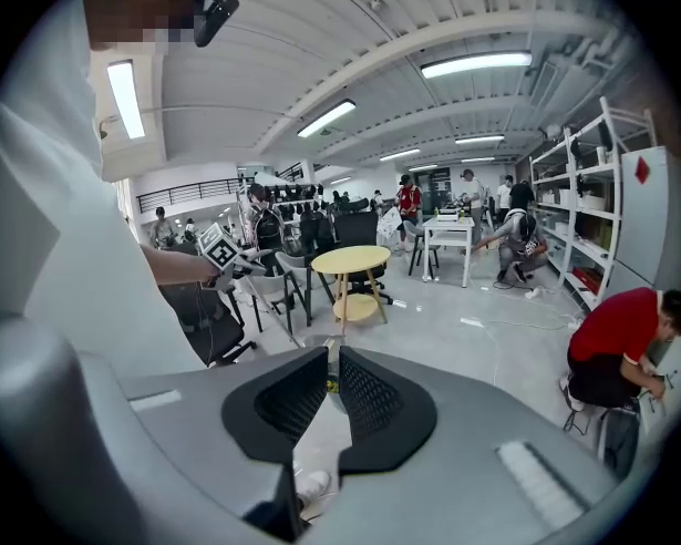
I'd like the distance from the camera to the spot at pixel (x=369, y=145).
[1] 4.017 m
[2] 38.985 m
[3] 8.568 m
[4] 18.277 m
[1] 4.017 m
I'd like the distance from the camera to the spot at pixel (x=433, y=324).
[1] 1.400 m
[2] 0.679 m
[1] 1.400 m
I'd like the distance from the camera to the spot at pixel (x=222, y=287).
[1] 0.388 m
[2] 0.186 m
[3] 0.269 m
[1] 0.388 m
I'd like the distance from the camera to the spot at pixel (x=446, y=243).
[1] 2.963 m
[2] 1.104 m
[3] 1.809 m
[3] 1.809 m
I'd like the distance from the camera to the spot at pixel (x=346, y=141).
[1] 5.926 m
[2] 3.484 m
[2] 3.484 m
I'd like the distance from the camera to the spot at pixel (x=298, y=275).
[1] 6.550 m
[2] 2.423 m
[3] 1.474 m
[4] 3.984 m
[3] 1.474 m
